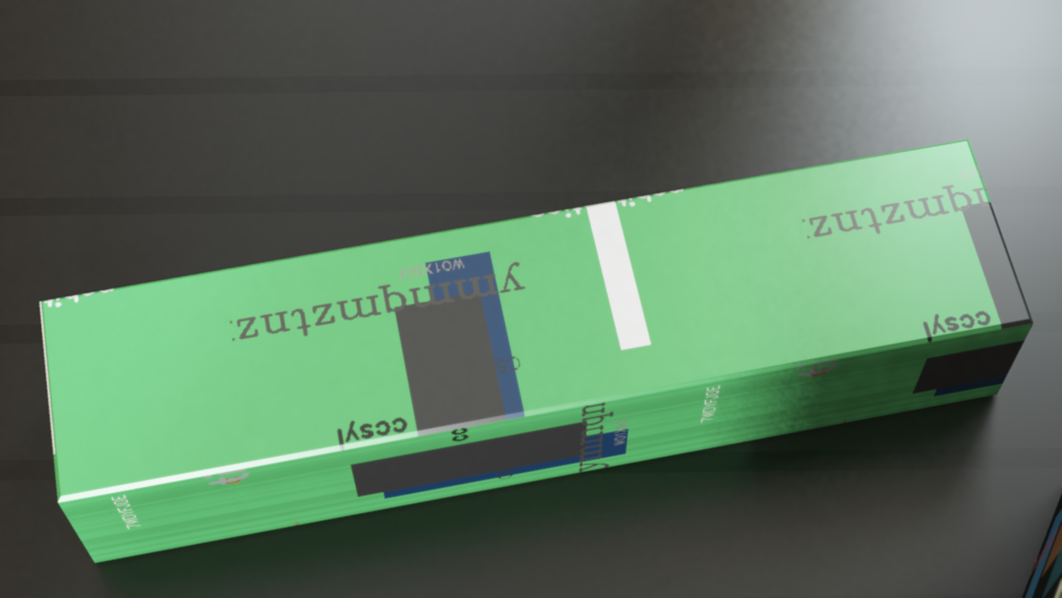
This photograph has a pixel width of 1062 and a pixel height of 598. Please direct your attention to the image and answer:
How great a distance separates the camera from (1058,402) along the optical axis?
1.380 ft

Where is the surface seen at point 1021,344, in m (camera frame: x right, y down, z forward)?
(0.101, 0.009, 0.398)

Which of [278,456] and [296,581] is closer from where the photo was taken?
[278,456]

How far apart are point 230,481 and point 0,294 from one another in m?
0.088

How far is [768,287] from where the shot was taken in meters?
0.393

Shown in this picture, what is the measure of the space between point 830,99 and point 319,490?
0.511ft

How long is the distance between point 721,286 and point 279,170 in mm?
115

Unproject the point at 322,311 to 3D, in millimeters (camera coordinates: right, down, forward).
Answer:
(-42, 3, 391)

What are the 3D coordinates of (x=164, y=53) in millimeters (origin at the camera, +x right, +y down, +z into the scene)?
(-88, -59, 463)

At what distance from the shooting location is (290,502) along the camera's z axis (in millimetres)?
396

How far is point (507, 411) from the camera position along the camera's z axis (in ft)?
1.248

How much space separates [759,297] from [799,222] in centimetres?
1.9

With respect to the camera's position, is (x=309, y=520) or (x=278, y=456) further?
(x=309, y=520)

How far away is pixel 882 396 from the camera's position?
409 mm

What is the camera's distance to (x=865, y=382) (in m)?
0.400

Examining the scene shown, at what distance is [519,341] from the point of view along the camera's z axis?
1.271 ft

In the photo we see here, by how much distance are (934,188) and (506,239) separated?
90 mm

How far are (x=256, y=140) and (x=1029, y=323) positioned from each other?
181 millimetres

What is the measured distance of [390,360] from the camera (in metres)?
0.386

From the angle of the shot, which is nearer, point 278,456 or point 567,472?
point 278,456

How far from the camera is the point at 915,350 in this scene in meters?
0.390
